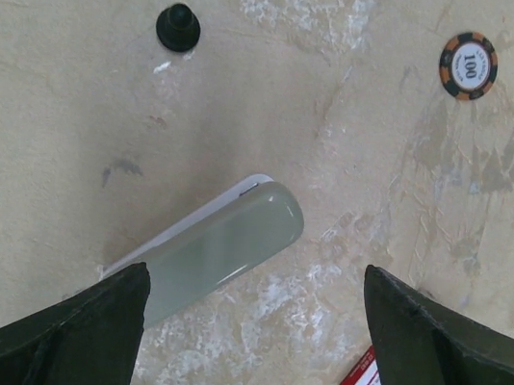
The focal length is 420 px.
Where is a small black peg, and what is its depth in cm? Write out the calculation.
Pixel: (179, 27)
Endpoints: (158, 39), (198, 19)
Size in the image = sqrt((198 - 158)**2 + (39 - 19)**2) = 45 px
Real size ~ 2.1 cm
Depth = focal length * real size / size in the image = 420 * 2.1 / 45 = 19.6 cm
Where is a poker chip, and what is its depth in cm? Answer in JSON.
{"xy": [470, 64], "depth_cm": 24.7}
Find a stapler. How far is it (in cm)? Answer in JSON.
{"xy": [220, 243], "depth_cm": 17.9}
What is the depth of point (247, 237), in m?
0.178
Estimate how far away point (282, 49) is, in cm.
22.0
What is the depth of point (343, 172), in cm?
24.0
